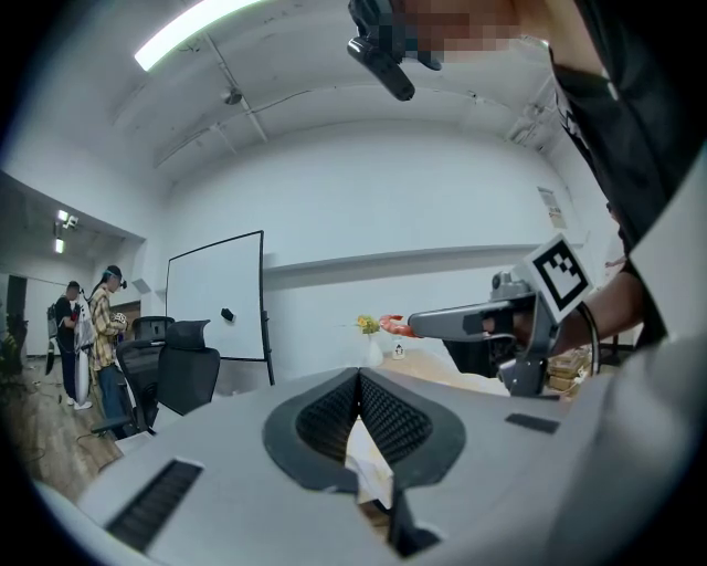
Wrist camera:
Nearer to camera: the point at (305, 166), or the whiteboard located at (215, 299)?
the whiteboard located at (215, 299)
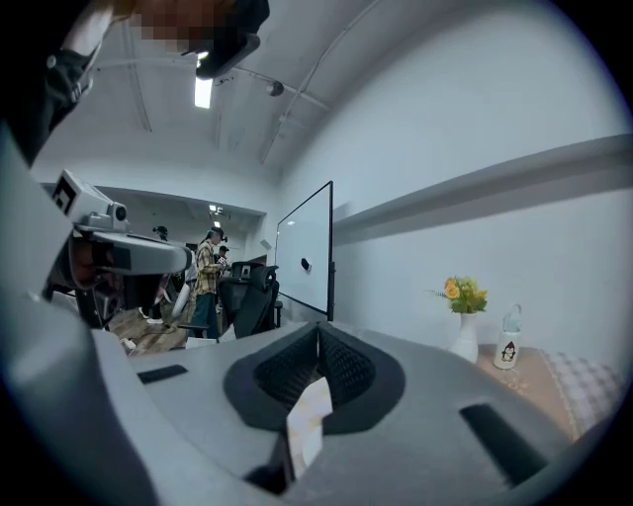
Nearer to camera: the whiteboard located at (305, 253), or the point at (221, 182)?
the whiteboard located at (305, 253)
